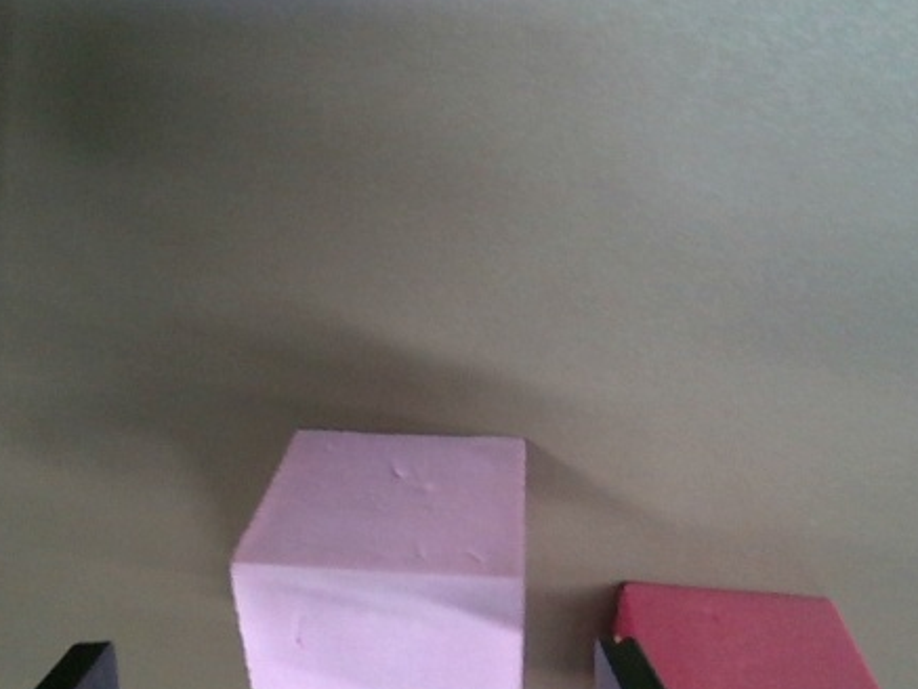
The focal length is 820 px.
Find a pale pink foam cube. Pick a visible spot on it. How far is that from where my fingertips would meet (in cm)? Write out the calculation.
Where the fingertips would meet: at (358, 650), depth ~ 16.4 cm
Pale pink foam cube: at (377, 570), depth ~ 17.1 cm
Forward = object depth - fingertip depth = 17.1 - 16.4 = 0.7 cm
Right of the fingertips ~ 0.3 cm
Down from the fingertips ~ -1.4 cm
Straight-line distance = sqrt(forward**2 + right**2 + down**2) = sqrt(0.7**2 + 0.3**2 + (-1.4)**2) = 1.6 cm
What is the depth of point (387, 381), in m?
0.216
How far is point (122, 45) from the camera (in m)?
0.187
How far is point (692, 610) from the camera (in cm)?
22.3
